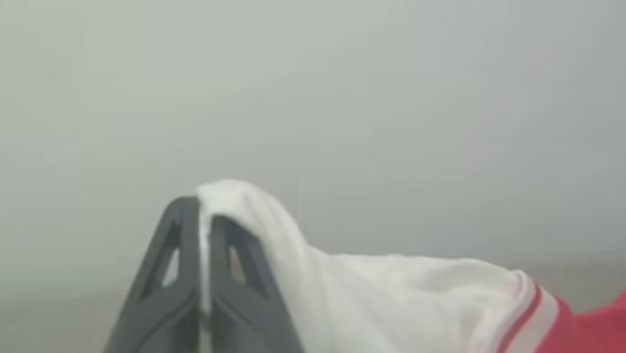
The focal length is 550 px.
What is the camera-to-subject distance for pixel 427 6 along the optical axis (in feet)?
2.063

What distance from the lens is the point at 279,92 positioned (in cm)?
62.1

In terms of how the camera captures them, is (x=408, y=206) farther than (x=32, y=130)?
Yes

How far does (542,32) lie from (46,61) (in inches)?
21.95

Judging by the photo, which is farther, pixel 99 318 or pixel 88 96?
pixel 88 96

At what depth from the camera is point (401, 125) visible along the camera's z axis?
0.671 metres

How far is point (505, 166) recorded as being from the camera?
72.6cm

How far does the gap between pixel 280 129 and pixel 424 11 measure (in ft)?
0.670

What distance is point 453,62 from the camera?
659mm

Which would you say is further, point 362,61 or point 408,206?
point 408,206

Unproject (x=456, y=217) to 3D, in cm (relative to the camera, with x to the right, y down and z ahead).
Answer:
(18.0, 5.2, 73.5)

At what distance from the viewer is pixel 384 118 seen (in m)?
0.663

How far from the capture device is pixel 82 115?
1.892 feet

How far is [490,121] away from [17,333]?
0.564m

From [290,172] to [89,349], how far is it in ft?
1.130

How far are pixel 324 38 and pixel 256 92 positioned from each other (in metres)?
0.094

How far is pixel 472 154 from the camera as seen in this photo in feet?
2.321

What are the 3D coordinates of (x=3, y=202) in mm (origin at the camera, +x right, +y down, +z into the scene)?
(-356, 31, 589)

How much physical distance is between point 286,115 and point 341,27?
0.113m

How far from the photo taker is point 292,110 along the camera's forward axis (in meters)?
0.633

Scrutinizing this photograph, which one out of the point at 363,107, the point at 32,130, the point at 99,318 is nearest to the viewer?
the point at 99,318

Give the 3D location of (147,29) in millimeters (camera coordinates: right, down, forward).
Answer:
(-174, -157, 563)

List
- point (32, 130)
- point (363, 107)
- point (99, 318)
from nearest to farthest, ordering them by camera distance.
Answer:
point (99, 318)
point (32, 130)
point (363, 107)
